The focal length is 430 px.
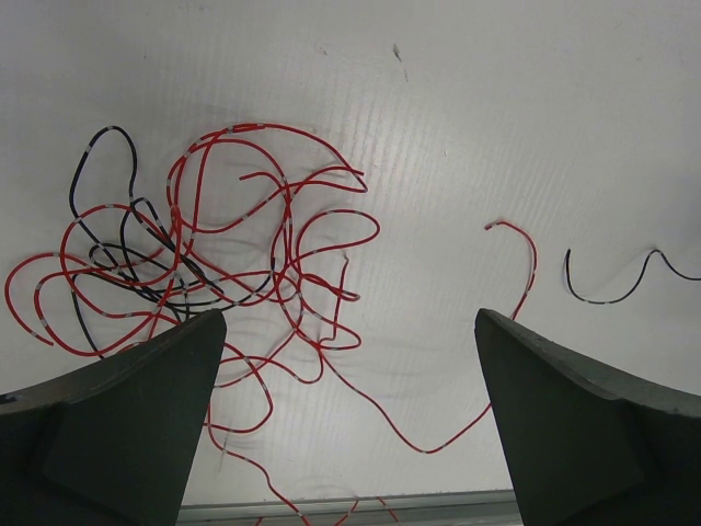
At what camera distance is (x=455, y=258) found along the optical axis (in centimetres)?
24.0

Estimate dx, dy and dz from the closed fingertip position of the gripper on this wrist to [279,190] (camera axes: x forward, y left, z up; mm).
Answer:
(53, 27, 56)

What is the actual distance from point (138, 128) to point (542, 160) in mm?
201

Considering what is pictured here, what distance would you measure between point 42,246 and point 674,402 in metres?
0.22

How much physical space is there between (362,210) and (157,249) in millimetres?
100

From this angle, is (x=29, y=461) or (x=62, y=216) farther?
(x=62, y=216)

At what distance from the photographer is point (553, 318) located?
0.27 meters

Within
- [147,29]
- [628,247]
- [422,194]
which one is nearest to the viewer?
[147,29]

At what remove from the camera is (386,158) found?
209mm

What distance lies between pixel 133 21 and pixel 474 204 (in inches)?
6.96

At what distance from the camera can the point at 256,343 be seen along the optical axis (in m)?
0.23

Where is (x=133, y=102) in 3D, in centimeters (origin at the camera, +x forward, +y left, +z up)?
(17.6, 8.5, 7.0)

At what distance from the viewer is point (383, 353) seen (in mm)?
255

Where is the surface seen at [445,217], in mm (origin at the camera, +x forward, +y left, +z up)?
(229, -57, 29)

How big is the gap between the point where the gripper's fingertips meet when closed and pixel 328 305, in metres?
0.08

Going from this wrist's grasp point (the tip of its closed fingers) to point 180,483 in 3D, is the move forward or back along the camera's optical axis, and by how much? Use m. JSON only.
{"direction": "back", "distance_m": 0.036}

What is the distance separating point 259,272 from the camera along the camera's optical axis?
21.1 cm

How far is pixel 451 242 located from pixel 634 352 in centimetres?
18.3

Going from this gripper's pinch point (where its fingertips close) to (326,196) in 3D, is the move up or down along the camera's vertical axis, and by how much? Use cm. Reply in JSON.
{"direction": "up", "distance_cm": 5.4}

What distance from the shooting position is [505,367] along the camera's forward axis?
0.12 metres

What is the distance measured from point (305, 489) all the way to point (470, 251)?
0.19 meters

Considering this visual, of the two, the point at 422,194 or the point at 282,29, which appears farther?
the point at 422,194

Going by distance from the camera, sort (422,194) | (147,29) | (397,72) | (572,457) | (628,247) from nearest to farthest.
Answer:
1. (572,457)
2. (147,29)
3. (397,72)
4. (422,194)
5. (628,247)

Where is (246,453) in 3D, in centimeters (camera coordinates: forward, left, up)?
(26.1, 5.6, -11.1)

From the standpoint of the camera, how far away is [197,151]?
0.19 m

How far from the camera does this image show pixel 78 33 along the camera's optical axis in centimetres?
16.3

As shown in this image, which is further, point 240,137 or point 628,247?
point 628,247
